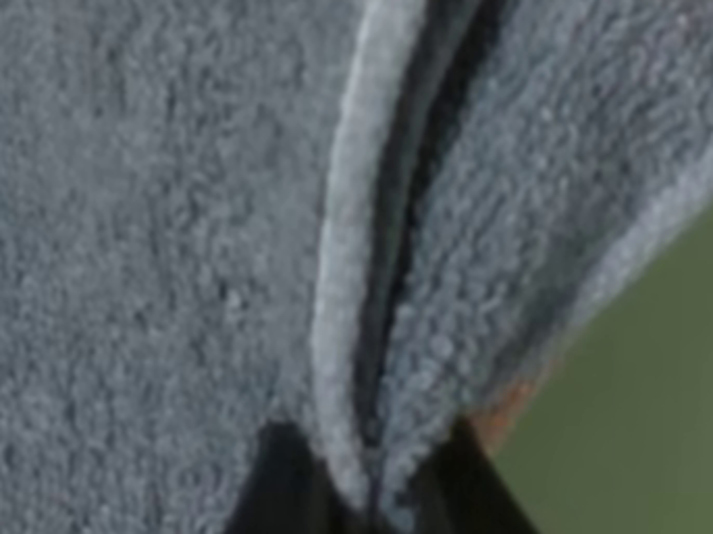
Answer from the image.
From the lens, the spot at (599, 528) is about 18 cm away.
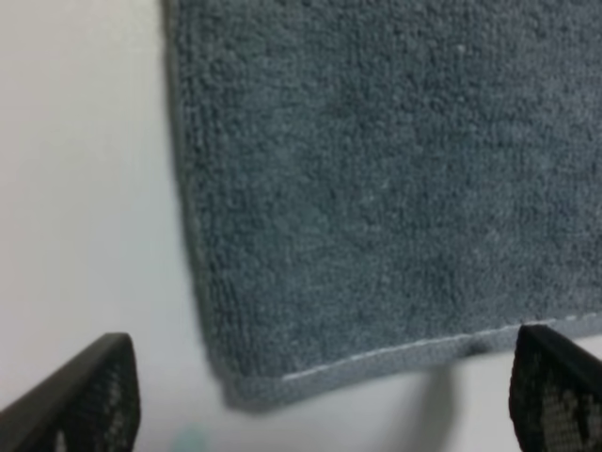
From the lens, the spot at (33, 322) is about 11 cm away.
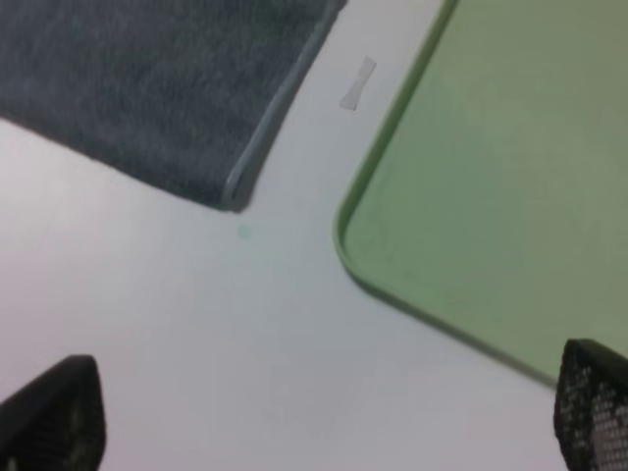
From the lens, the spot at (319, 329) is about 34 cm away.
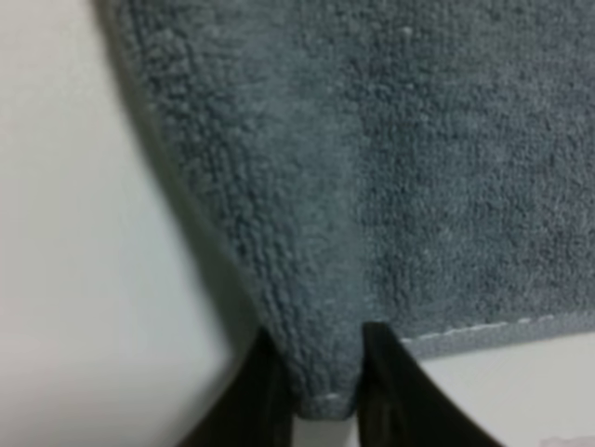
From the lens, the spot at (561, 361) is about 14 cm away.
